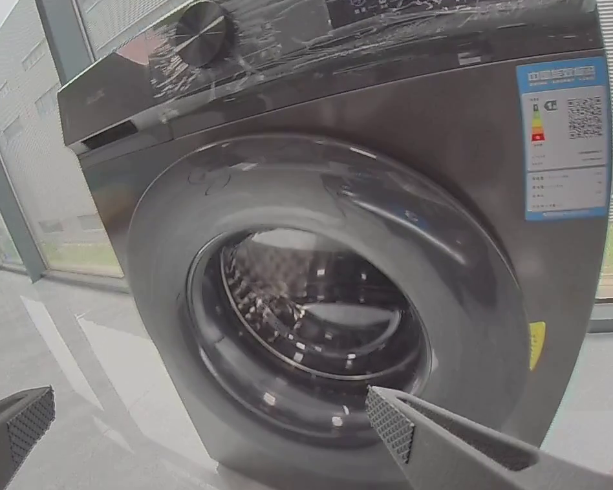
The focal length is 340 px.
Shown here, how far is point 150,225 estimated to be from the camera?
0.396 m

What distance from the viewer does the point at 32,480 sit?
599 millimetres

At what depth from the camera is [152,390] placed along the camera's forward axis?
0.952m

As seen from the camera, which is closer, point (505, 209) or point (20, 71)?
point (505, 209)

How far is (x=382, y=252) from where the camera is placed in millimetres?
305

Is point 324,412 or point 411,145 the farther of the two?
point 324,412

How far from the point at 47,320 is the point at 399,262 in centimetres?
191.3

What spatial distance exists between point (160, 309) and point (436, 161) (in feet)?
1.347

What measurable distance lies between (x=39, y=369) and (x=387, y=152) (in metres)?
1.535

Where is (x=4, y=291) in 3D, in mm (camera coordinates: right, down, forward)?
(-2346, 424, 1948)

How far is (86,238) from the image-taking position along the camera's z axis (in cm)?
164.7

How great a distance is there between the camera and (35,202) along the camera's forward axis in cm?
172.4

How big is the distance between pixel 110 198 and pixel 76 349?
1191 millimetres

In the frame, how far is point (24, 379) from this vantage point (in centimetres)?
100.1

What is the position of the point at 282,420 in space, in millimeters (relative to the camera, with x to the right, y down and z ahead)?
(-24, 266, 485)

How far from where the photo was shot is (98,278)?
1769mm

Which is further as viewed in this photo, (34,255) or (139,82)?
(34,255)
